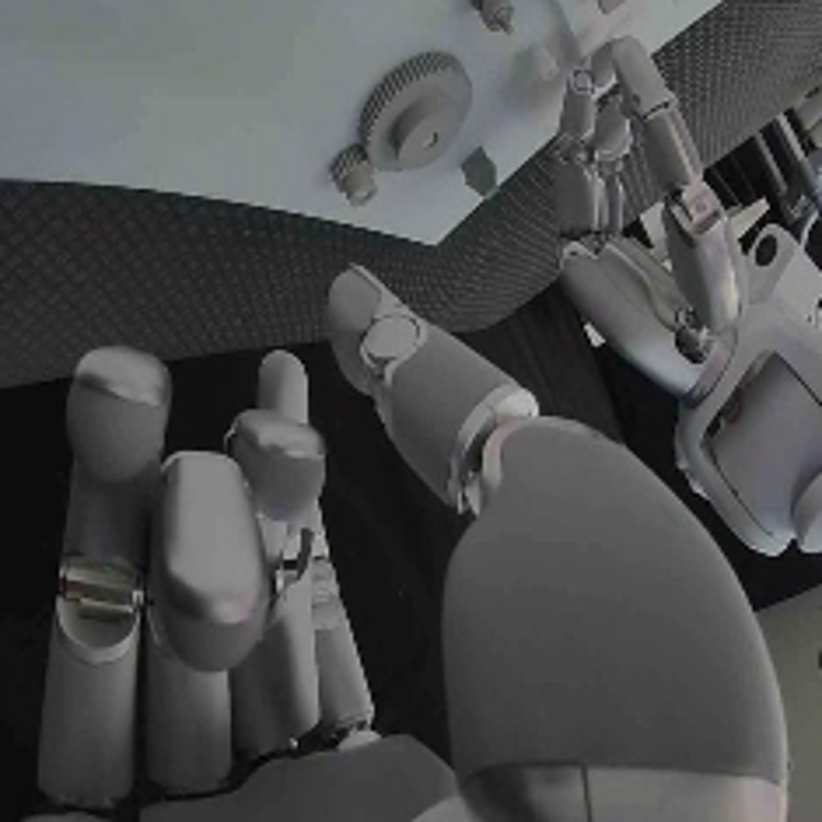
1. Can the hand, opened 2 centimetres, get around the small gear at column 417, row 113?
no
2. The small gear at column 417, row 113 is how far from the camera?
19.4 centimetres
